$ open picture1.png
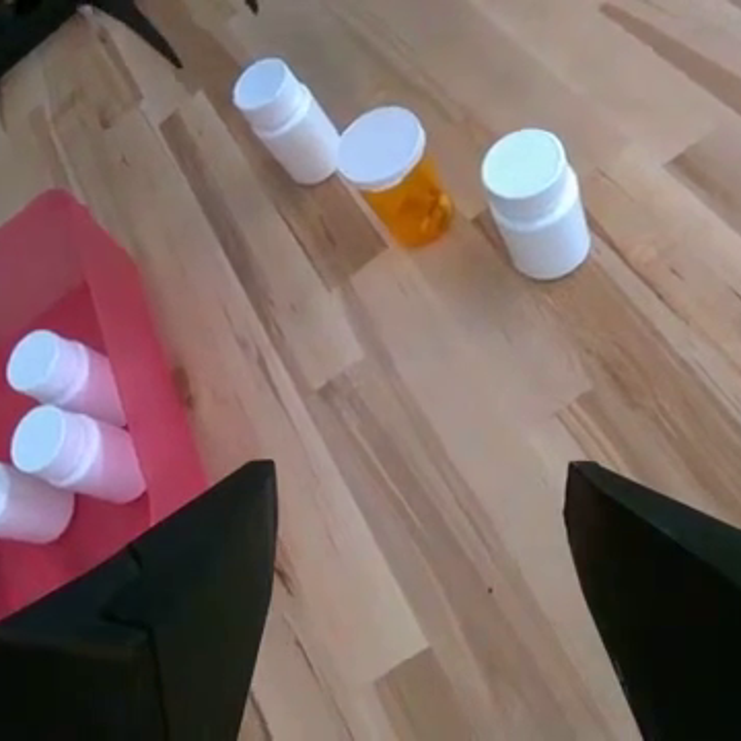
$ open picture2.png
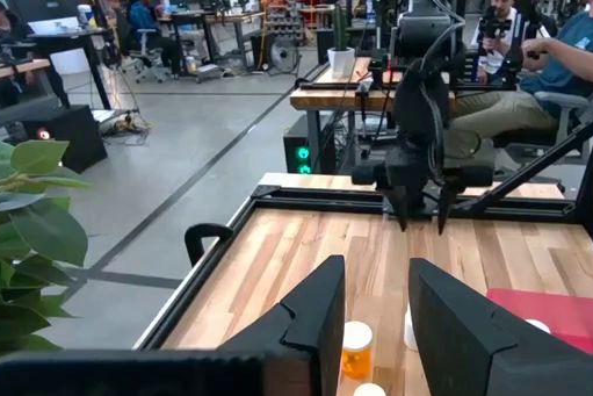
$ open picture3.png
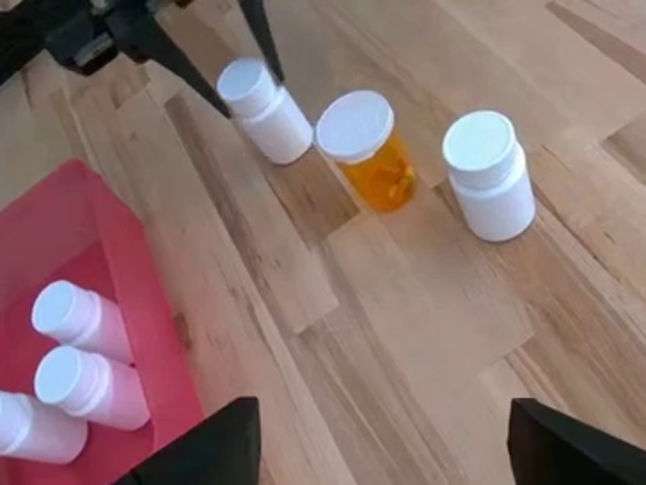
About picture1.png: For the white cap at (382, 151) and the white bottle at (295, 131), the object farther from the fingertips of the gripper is the white bottle.
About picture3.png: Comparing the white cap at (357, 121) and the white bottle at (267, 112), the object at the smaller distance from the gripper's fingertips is the white cap.
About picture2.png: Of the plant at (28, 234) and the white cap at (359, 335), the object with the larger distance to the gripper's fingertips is the white cap.
